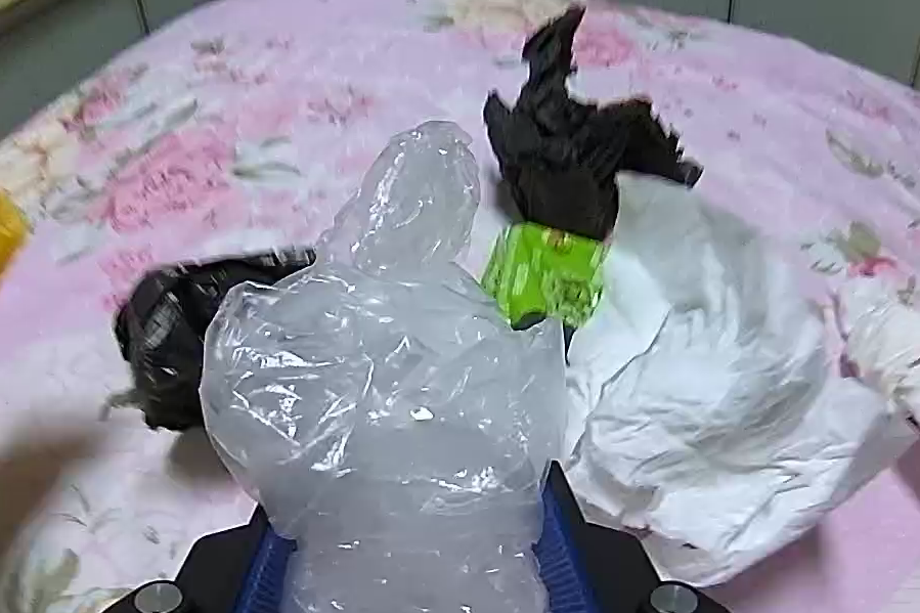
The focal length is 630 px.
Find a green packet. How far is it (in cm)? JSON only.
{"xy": [538, 268], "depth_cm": 18.7}
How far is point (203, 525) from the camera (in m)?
0.159
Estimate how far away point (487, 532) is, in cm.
9.4
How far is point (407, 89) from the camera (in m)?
0.334
